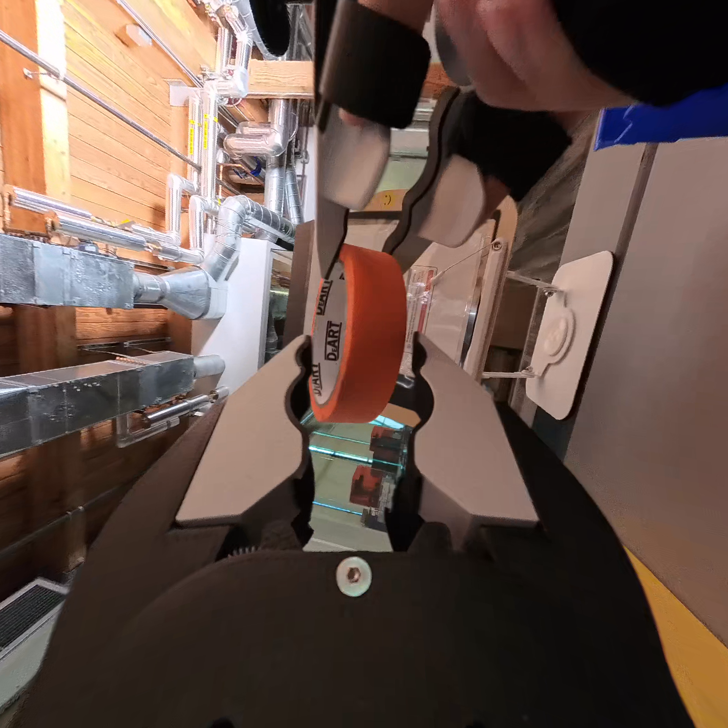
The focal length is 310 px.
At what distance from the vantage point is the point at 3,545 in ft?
6.861

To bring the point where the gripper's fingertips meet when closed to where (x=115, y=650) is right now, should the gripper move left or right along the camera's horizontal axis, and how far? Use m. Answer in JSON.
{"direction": "left", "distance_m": 0.035}

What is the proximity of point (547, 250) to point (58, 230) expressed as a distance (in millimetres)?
3232

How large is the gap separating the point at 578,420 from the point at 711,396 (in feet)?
0.541

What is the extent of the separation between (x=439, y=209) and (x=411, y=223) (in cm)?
1.8

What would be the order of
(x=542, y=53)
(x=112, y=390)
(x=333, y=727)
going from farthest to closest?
(x=112, y=390)
(x=542, y=53)
(x=333, y=727)

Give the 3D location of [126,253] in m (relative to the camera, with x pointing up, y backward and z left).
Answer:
(0.936, -2.577, 2.004)

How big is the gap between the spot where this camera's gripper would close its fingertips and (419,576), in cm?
11.4

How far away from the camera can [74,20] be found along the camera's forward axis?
78.49 inches

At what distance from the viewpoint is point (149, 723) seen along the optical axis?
0.122 feet

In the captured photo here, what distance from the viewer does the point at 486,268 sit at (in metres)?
0.381

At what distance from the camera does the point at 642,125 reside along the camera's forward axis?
0.703 ft

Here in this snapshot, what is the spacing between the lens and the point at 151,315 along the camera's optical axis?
2.960 meters

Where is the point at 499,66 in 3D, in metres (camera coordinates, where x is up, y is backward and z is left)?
(0.064, -0.065, -0.029)

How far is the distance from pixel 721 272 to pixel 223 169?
4.330 meters

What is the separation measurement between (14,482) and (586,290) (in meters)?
3.305

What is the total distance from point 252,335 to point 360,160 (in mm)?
3075

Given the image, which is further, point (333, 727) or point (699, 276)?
point (699, 276)

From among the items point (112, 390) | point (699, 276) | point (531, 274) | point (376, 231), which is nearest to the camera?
point (699, 276)

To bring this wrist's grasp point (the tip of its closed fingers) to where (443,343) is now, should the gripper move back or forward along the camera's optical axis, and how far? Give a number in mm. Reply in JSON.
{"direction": "forward", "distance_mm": 276}

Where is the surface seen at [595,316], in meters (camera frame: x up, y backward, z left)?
(0.058, -0.376, -0.285)

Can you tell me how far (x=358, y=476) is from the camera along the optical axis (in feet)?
13.770

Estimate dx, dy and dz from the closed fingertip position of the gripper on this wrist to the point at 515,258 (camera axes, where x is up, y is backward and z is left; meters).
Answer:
(1.176, -3.292, -1.704)

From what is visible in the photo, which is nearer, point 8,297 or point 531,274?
point 8,297

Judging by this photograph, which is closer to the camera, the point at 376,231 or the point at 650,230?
the point at 650,230

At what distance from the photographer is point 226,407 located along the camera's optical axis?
91 millimetres

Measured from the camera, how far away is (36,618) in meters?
1.668
